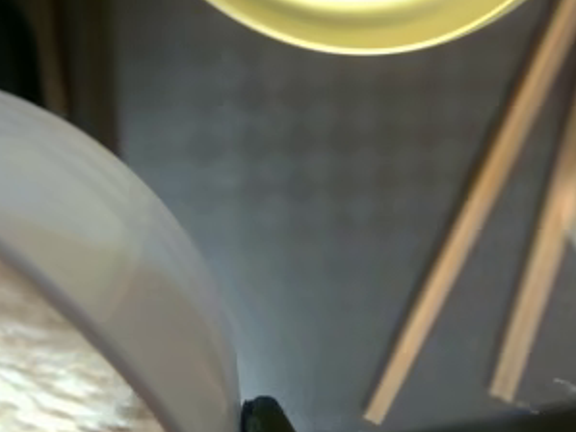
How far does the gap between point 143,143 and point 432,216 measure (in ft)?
0.40

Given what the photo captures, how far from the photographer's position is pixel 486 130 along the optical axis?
260 millimetres

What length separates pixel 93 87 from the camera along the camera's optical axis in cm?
20.4

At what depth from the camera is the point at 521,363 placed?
30.4 centimetres

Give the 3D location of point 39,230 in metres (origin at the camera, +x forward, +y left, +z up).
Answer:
(0.066, 0.027, -0.002)

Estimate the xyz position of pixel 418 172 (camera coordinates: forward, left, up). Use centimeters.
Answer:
(25.6, -5.1, 1.7)

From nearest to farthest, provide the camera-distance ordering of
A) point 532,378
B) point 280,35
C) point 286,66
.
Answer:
point 280,35 → point 286,66 → point 532,378

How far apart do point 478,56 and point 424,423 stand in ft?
0.54

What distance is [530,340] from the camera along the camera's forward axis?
11.85 inches

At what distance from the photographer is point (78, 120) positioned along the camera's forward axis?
0.20 meters

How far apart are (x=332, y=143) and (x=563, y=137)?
0.10 metres

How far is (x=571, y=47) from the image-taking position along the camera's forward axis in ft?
0.85

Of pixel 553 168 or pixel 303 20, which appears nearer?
pixel 303 20

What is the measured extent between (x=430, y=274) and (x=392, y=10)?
112mm

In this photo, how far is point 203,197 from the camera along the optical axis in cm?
23.0

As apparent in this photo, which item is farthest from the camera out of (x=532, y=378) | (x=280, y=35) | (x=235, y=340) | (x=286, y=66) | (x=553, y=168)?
(x=532, y=378)

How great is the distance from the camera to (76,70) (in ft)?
0.66

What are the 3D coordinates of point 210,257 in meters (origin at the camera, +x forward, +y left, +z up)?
(0.238, 0.030, -0.016)

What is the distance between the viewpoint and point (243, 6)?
197 mm

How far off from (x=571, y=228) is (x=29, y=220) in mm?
266

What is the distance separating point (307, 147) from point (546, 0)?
109mm

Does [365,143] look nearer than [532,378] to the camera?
Yes
